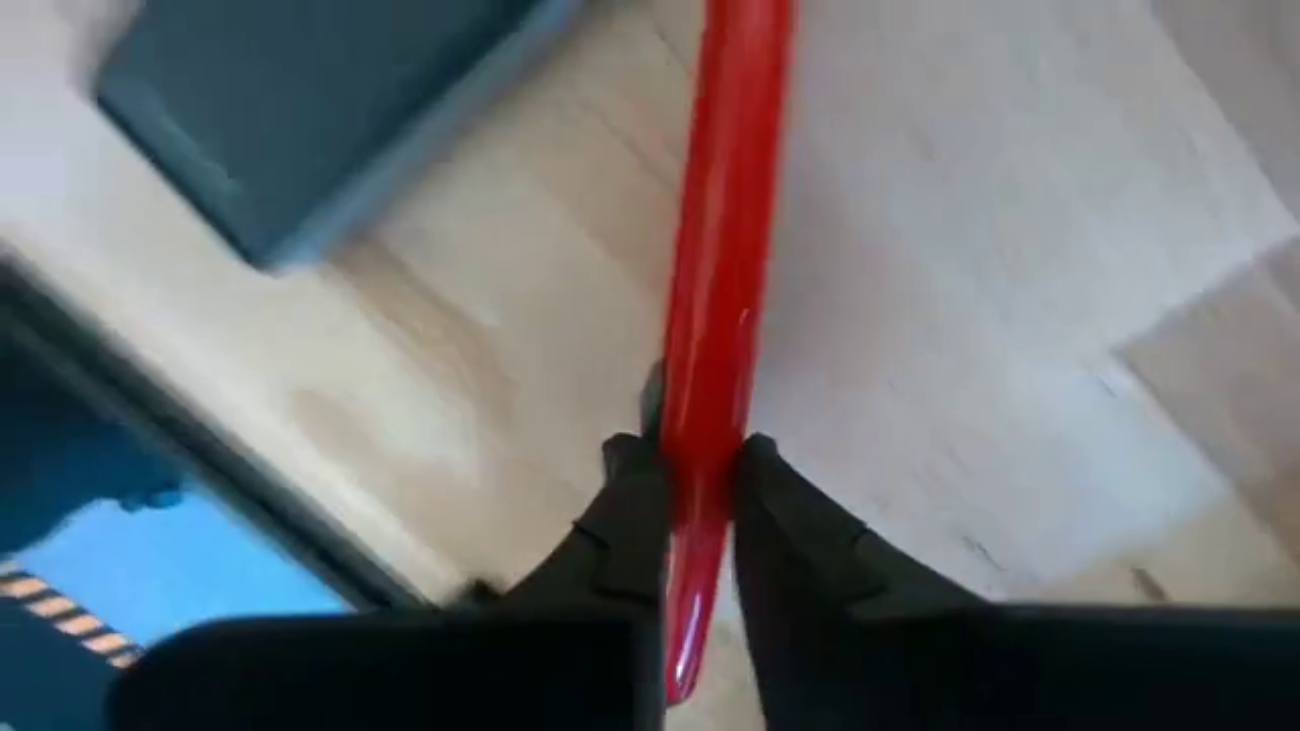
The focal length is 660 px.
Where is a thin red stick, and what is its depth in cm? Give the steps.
Position in the image: (728, 224)
Endpoints: (665, 345), (754, 356)
Apparent size = √((754 - 665)² + (356 - 345)²) = 90 px
True size ≈ 1.4 cm
Depth = focal length · true size / apparent size = 660 · 1.4 / 90 = 10.3 cm
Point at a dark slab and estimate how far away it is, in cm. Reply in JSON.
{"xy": [305, 102], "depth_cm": 10.3}
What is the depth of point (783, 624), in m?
0.077
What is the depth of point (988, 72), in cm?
10.1
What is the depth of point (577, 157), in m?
0.114
